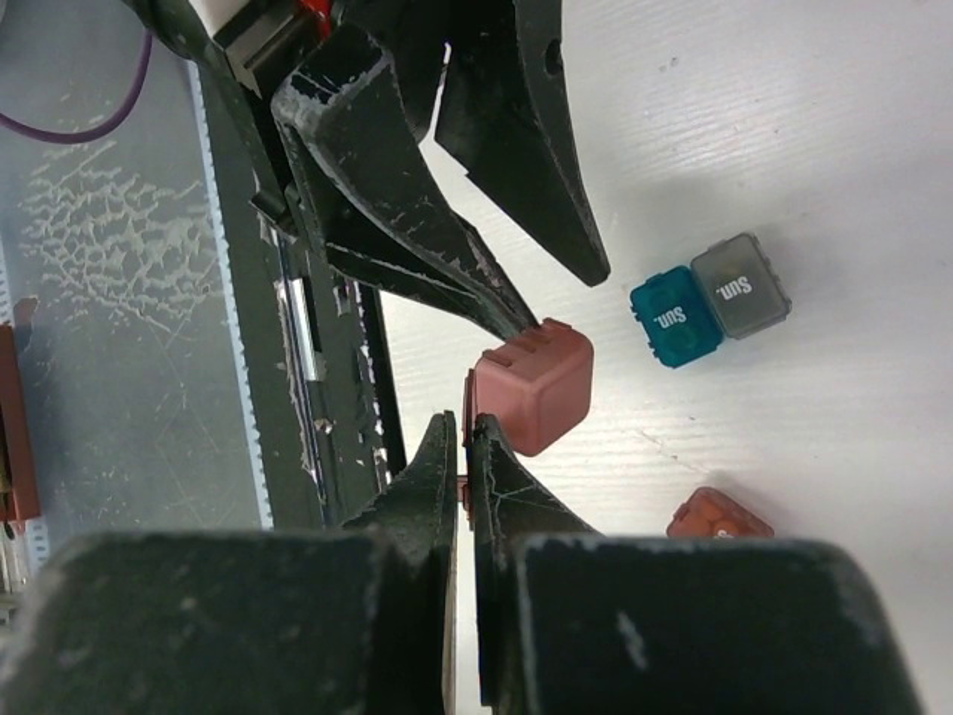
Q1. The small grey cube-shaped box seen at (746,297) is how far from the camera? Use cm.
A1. Its depth is about 23.6 cm.

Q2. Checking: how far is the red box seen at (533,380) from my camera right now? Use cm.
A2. I'd say 15.5 cm.

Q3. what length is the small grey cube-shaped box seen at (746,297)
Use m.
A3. Approximately 0.038 m.

